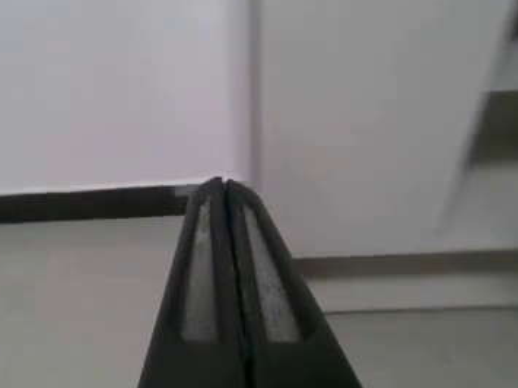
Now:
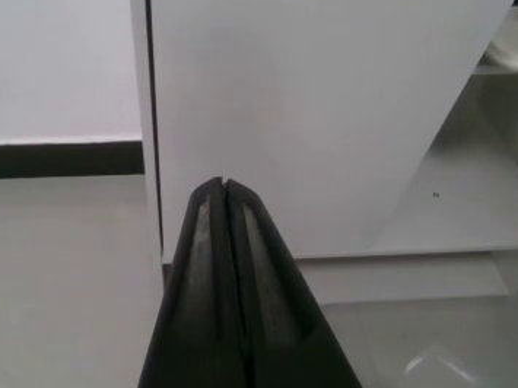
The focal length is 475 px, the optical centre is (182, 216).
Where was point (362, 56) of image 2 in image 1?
[404, 74]
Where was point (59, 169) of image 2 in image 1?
[163, 207]
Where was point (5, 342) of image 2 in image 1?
[125, 336]
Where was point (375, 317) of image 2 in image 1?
[447, 319]
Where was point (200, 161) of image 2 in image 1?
[290, 161]
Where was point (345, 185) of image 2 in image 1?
[403, 181]
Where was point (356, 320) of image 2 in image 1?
[429, 321]
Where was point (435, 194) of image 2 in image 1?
[487, 204]
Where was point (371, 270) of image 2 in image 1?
[438, 277]
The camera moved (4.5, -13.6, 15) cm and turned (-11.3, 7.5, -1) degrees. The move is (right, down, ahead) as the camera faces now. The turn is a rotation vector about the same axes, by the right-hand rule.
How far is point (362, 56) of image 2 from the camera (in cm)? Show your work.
In image 1: (404, 74)
Lens distortion: small
With the camera's turn undone = (404, 74) rotated by (11.3, -7.5, 1) degrees = (350, -21)
Disparity in y = -21 - 56 = -77 px
Pixels from centre = -21 - 216 = -237 px
Depth = (focal length * move down - pixels from centre * move ahead) / disparity = (475 * (-13.6) - (-237) * 15) / (-77) = (-6460 - (-3555)) / (-77) = -2905 / (-77) = 37.7 cm
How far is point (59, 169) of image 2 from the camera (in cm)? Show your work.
In image 1: (163, 207)
Lens distortion: small
With the camera's turn undone = (163, 207) rotated by (11.3, -7.5, 1) degrees = (100, 110)
Disparity in y = 110 - 169 = -59 px
Pixels from centre = 110 - 216 = -106 px
Depth = (focal length * move down - pixels from centre * move ahead) / disparity = (475 * (-13.6) - (-106) * 15) / (-59) = (-6460 - (-1590)) / (-59) = -4870 / (-59) = 82.5 cm
